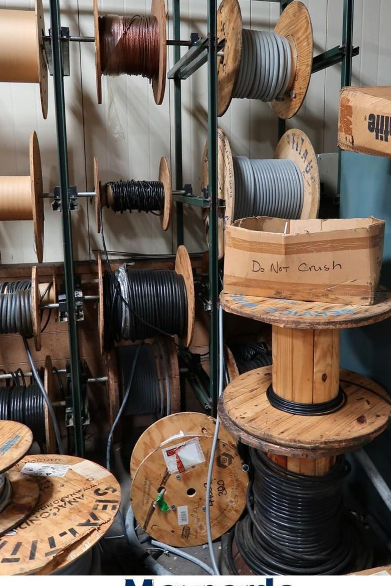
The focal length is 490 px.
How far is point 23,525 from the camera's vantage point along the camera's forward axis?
158 centimetres

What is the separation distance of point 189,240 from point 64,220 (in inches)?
41.4

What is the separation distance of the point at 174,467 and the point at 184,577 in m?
0.65

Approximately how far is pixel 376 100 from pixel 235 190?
0.84 meters

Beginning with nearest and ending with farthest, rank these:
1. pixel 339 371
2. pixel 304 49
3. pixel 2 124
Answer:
1. pixel 339 371
2. pixel 304 49
3. pixel 2 124

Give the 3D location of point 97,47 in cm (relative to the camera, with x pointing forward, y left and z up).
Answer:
(203, 41, 104)

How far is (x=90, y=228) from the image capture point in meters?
2.87

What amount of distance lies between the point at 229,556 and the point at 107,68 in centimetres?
224

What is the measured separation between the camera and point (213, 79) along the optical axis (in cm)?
205

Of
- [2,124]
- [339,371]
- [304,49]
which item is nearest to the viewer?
[339,371]

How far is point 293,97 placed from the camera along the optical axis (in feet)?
8.05

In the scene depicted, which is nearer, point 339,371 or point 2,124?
point 339,371

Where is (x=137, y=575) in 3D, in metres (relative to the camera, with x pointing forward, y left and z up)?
(1.96, 0.22, -1.08)

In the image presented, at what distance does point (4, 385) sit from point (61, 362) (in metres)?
0.34

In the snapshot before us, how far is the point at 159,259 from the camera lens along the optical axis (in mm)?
2975

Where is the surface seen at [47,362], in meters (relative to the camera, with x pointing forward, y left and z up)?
(2.59, 0.76, -0.35)

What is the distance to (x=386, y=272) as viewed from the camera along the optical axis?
1.93 metres

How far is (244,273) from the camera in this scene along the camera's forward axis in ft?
5.21

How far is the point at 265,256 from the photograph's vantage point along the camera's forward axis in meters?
1.53

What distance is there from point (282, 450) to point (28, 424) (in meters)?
1.36

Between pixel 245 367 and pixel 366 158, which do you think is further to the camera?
pixel 245 367

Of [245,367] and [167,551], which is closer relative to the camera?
[167,551]

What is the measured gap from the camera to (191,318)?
233 centimetres
